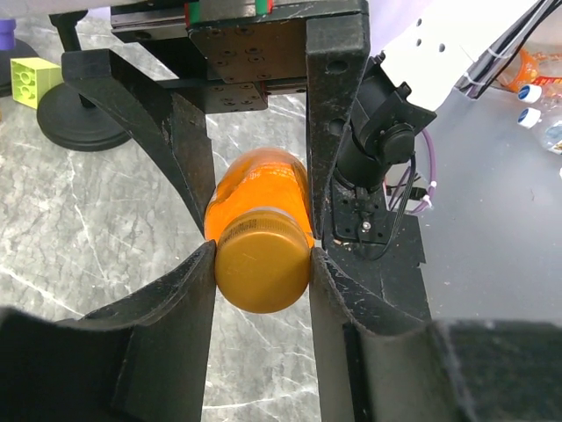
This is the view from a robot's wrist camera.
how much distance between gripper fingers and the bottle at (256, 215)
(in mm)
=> 20
